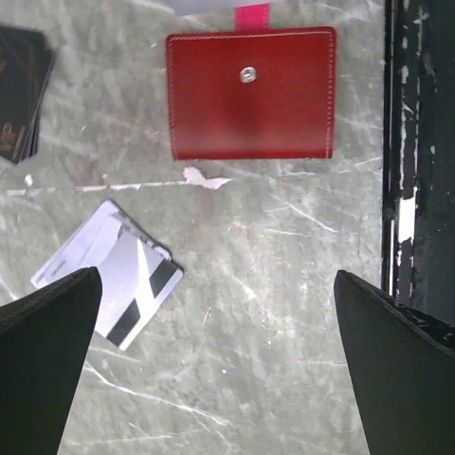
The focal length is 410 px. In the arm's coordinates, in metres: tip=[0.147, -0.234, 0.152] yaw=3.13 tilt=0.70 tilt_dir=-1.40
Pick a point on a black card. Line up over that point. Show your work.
Black card: pixel (11, 52)
Where the gripper would land: (256, 213)
Gap right in the image ≈ -0.171 m
Gap up in the image ≈ 0.109 m
Image right, in the arm's axes = (cos(yaw), sin(yaw)) = (cos(3.13), sin(3.13)) = (-1.000, 0.012)
Image up, in the arm's axes = (-sin(yaw), cos(yaw)) = (-0.012, -1.000)
Move = gap right · image right + gap up · image up = -0.171 · (-1.000, 0.012) + 0.109 · (-0.012, -1.000) = (0.170, -0.111) m
New position = tip + move = (0.147, -0.234) + (0.170, -0.111) = (0.317, -0.345) m
Distance to move = √(0.170² + (-0.111)²) = 0.203 m
Already lined up (within 0.02 m)? 0.203 ≥ 0.02, so no
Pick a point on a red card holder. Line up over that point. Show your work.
Red card holder: pixel (252, 80)
Where the gripper would land: (256, 213)
Gap right in the image ≈ -0.003 m
Gap up in the image ≈ 0.087 m
Image right, in the arm's axes = (cos(yaw), sin(yaw)) = (cos(3.13), sin(3.13)) = (-1.000, 0.012)
Image up, in the arm's axes = (-sin(yaw), cos(yaw)) = (-0.012, -1.000)
Move = gap right · image right + gap up · image up = -0.003 · (-1.000, 0.012) + 0.087 · (-0.012, -1.000) = (0.002, -0.087) m
New position = tip + move = (0.147, -0.234) + (0.002, -0.087) = (0.149, -0.321) m
Distance to move = √(0.002² + (-0.087)²) = 0.087 m
Already lined up (within 0.02 m)? 0.087 ≥ 0.02, so no
